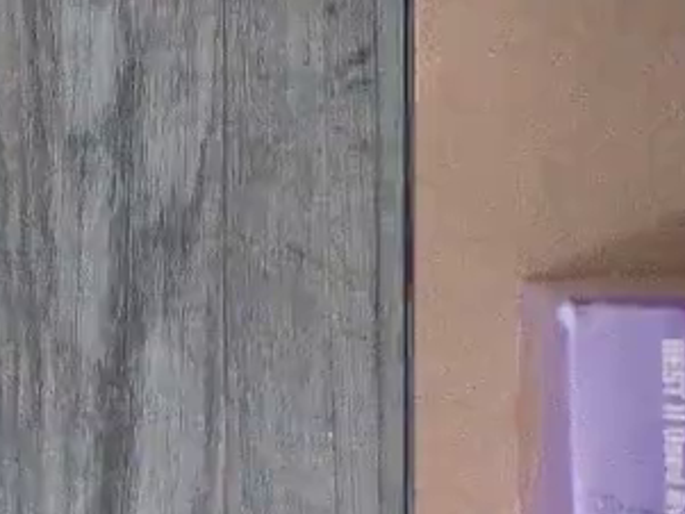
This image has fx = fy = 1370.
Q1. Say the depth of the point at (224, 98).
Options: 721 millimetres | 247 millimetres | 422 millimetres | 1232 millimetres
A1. 422 millimetres

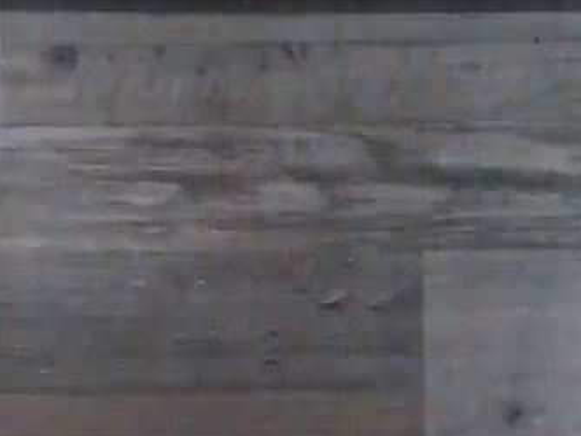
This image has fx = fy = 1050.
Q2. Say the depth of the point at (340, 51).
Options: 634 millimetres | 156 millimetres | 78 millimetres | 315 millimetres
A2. 634 millimetres

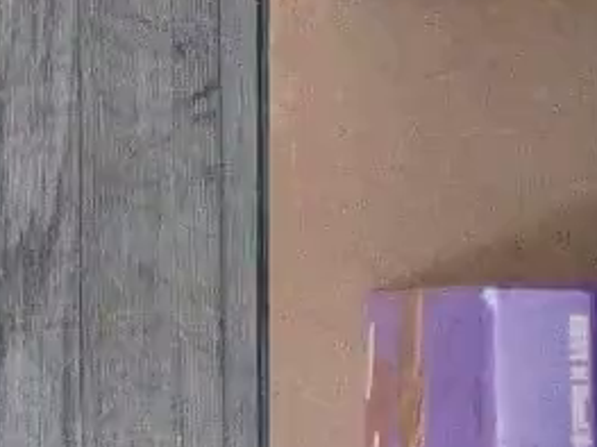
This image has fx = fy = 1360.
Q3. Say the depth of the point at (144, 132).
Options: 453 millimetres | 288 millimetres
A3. 453 millimetres

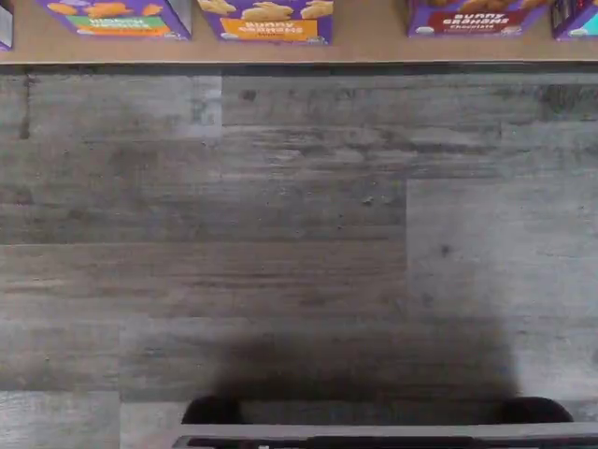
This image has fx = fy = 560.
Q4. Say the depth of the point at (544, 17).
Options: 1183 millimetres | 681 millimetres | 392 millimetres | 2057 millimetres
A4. 681 millimetres

